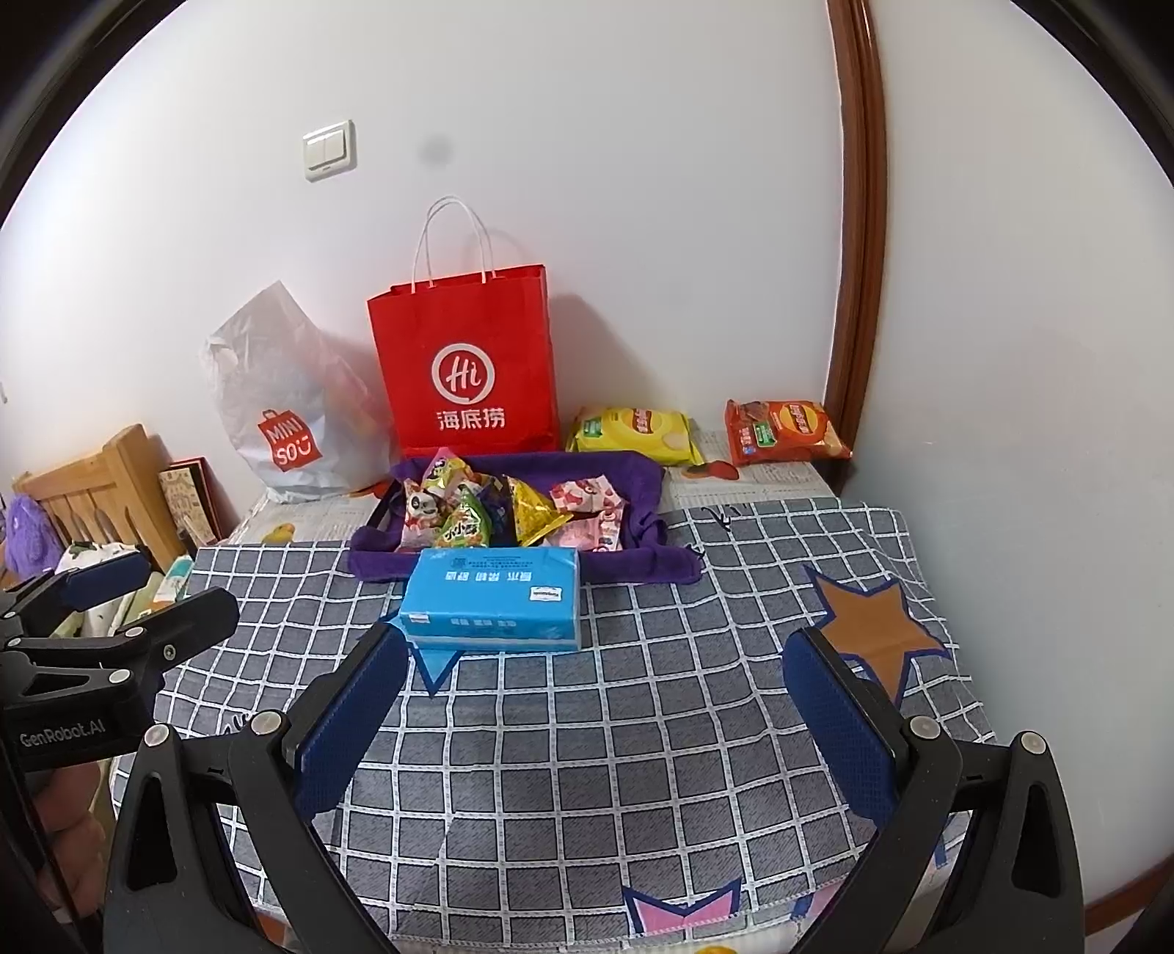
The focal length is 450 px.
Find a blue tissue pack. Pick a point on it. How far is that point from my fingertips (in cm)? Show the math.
Where the fingertips would meet: pixel (600, 623), depth ≈ 12.9 cm
Blue tissue pack: pixel (470, 597), depth ≈ 36.8 cm
Forward = object depth - fingertip depth = 36.8 - 12.9 = 23.9 cm
Right of the fingertips ≈ -10.8 cm
Down from the fingertips ≈ 4.7 cm
Straight-line distance = √(forward² + right² + down²) = √(23.9² + (-10.8)² + 4.7²) = 26.6 cm
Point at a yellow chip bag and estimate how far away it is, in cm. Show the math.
Location: (658, 435)
Edge pixels: (573, 430), (692, 440)
Size in the image = √((692 - 573)² + (440 - 430)²) = 119 px
Physical size ≈ 17.1 cm
Depth = focal length × physical size / size in the image = 450 × 17.1 / 119 = 64.7 cm
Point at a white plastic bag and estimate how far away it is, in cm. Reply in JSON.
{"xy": [299, 415], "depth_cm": 50.6}
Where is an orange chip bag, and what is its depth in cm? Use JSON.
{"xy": [764, 428], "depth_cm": 64.3}
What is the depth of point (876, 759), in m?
0.060
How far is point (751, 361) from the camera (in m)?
0.675
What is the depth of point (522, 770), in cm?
28.7
